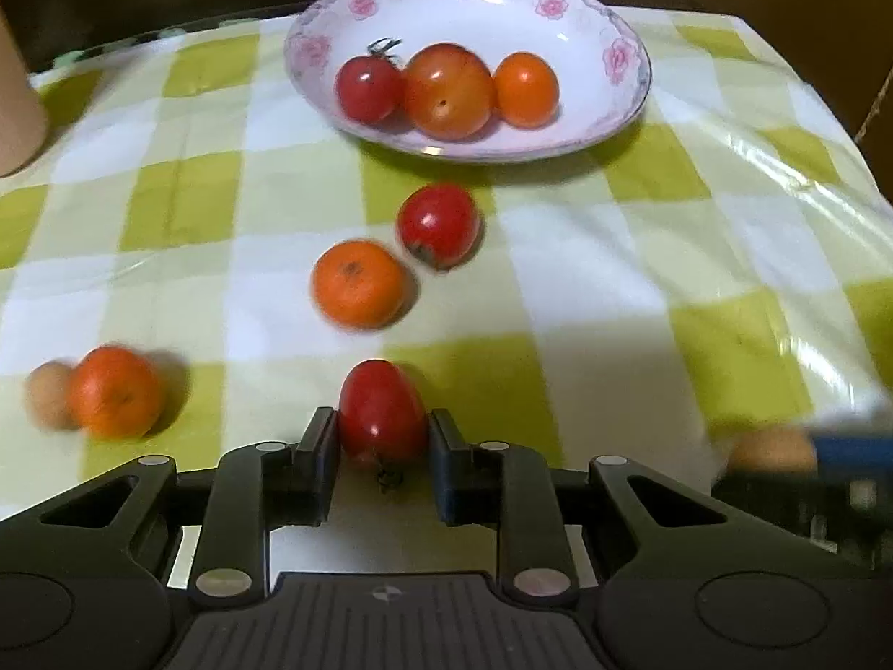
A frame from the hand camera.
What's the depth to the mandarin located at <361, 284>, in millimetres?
180 millimetres
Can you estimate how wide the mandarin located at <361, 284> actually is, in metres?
0.035 metres
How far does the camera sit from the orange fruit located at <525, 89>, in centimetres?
22.5 centimetres
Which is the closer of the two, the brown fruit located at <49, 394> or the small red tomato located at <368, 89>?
the brown fruit
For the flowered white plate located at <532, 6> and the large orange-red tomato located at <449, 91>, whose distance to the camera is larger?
the flowered white plate
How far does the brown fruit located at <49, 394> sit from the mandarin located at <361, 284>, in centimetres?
11.9 centimetres
